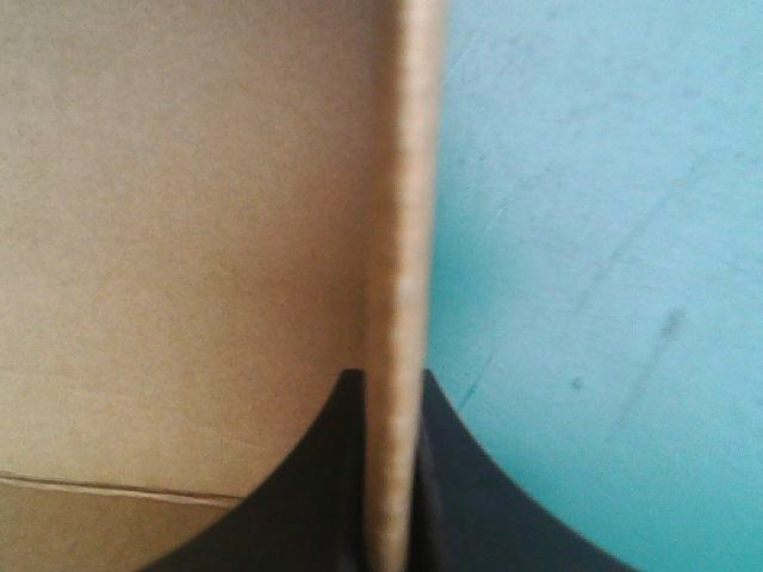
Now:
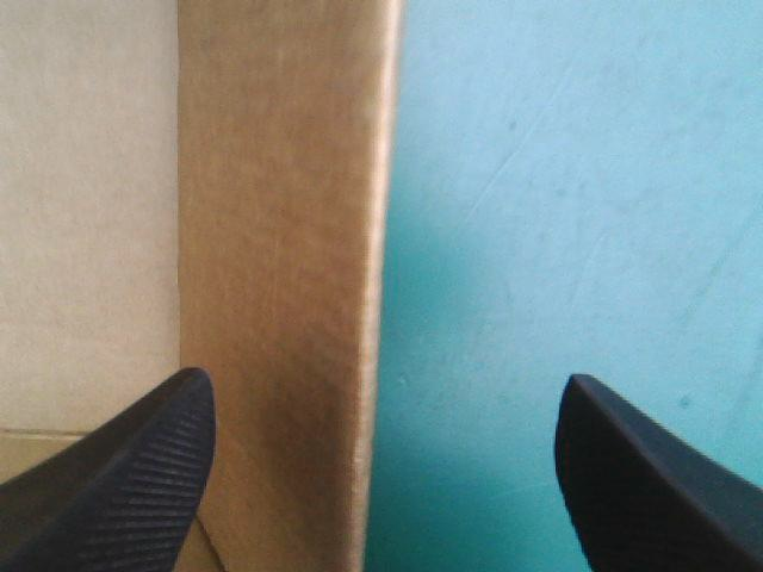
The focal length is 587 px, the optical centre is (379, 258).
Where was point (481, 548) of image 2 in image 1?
hidden
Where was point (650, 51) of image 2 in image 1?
[561, 24]
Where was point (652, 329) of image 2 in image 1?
[547, 307]
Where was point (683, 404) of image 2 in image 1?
[575, 386]
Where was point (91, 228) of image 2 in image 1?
out of view
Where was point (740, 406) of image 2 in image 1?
[634, 396]
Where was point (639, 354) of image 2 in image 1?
[532, 331]
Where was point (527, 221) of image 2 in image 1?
[428, 187]
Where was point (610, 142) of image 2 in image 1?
[515, 115]
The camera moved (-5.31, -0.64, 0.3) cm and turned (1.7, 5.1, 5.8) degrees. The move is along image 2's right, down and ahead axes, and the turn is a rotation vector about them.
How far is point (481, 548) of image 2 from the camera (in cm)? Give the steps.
In image 1: hidden, so can't triangulate
Depth ≈ 21.9 cm
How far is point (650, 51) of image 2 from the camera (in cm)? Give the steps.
In image 1: (561, 24)
Lens distortion: small
Corrected for the turn = (561, 24) rotated by (-1.7, -5.1, -5.8) degrees = (481, 35)
Shift in x = 481 − 650 = -169 px
Pixels from centre = 481 − 379 = 102 px
Depth = (focal length × move right − pixels from centre × move ahead) ÷ shift = (587 × (-5.31) − 102 × 0.3) ÷ (-169) = (-3116.97 − 30.6) ÷ (-169) = -3147.57 ÷ (-169) = 18.6 cm
